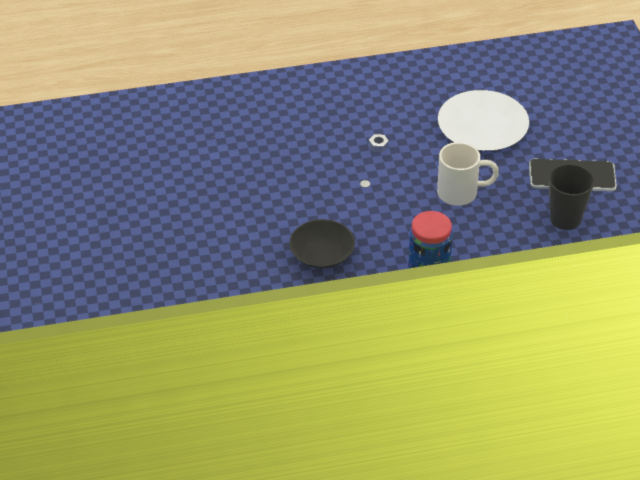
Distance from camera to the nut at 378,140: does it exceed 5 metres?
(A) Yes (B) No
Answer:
(B) No
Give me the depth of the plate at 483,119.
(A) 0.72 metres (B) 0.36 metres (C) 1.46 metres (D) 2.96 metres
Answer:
(D) 2.96 metres
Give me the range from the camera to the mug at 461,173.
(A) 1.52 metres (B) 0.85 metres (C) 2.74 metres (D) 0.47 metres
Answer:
(C) 2.74 metres
